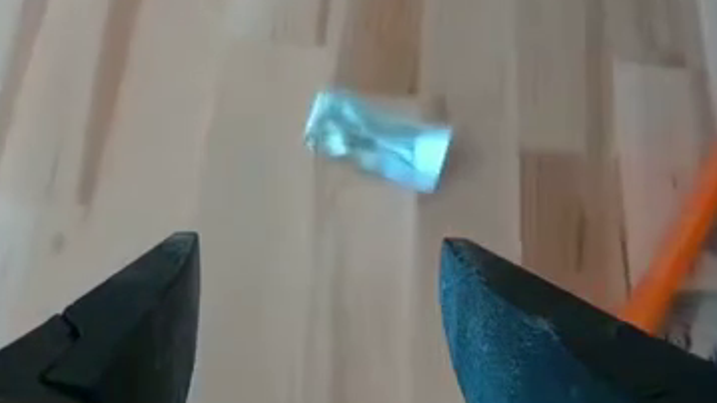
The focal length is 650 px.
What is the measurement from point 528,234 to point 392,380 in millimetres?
83

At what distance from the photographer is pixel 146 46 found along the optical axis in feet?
0.94

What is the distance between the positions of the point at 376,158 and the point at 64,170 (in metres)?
0.13

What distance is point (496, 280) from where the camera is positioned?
9.5 centimetres

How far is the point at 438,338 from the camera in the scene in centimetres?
26.1

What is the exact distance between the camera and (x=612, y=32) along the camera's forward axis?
31.9cm

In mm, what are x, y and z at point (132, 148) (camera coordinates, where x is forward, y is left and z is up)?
(270, 98, 23)

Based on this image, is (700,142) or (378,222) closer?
(378,222)

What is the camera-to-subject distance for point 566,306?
8.6 centimetres

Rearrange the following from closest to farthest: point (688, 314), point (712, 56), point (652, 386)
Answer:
point (652, 386), point (688, 314), point (712, 56)

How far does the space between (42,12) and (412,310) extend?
21.7cm

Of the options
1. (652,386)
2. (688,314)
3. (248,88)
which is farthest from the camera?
(248,88)

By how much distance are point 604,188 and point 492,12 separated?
97 millimetres

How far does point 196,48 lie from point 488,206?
0.484 feet

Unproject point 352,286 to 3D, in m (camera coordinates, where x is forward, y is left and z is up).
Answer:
(0.263, 0.003, -0.034)

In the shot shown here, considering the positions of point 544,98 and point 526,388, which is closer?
point 526,388

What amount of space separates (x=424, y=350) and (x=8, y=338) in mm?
161

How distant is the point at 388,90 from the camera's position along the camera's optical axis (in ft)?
0.97

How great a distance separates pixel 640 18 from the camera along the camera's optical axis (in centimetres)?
32.4

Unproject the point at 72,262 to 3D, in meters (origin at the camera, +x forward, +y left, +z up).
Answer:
(0.251, 0.116, -0.025)

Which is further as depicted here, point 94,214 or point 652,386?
point 94,214

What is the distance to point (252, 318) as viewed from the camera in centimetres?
25.4

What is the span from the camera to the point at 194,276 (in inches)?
3.94
